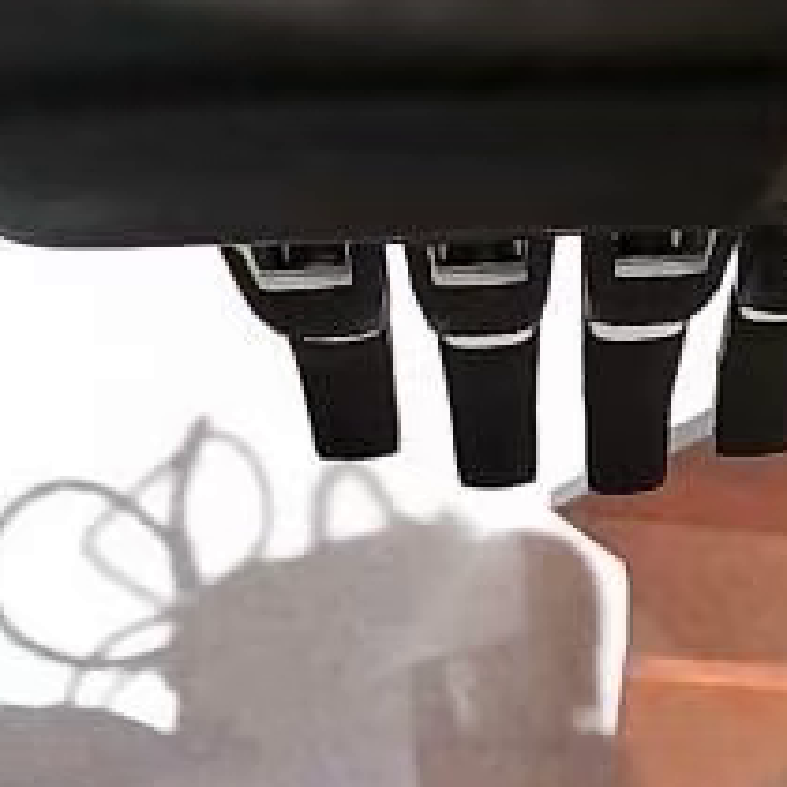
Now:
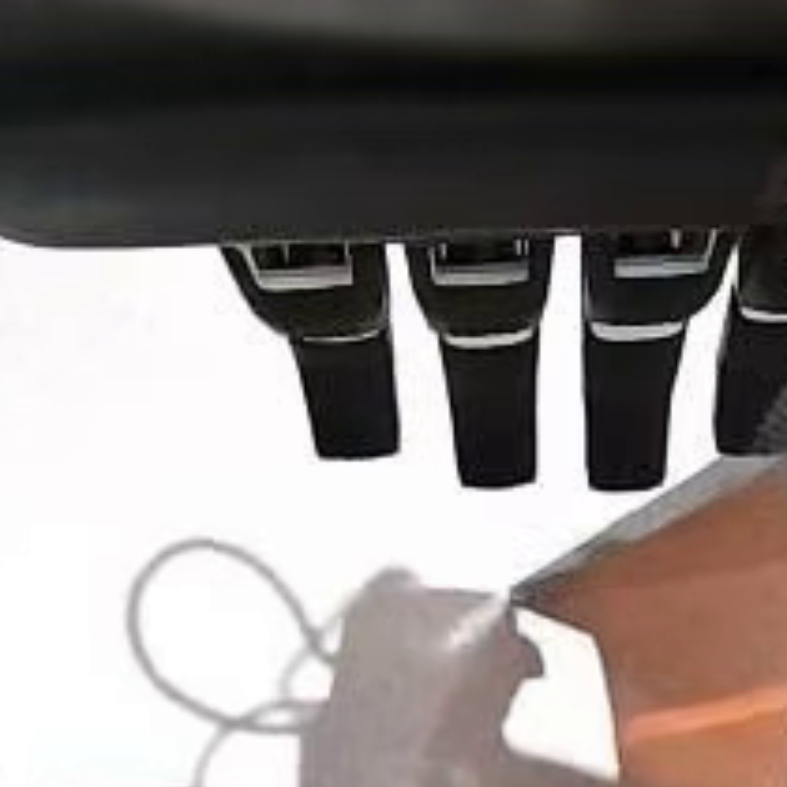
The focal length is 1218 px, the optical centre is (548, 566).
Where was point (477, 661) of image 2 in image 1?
[505, 555]
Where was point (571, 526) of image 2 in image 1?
hidden
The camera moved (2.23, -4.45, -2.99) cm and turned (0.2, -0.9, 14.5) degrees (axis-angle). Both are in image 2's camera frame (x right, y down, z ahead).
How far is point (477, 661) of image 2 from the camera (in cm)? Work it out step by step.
Same point in image 1: (505, 555)
Lens distortion: small
With the camera's turn undone = (505, 555) rotated by (-0.2, 0.9, -14.5) degrees = (523, 568)
Shift in y = 568 - 661 = -93 px
Pixels from centre = 568 - 566 = 2 px
Depth = (focal length · move down - pixels from centre · move ahead) / shift = (1218 · (-4.45) - 2 · (-2.99)) / (-93) = (-5420.1 - (-5.98)) / (-93) = -5414.12 / (-93) = 58.2 cm
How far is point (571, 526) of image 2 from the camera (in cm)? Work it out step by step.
Same point in image 1: hidden, so can't triangulate
Estimated depth ≈ 61.0 cm
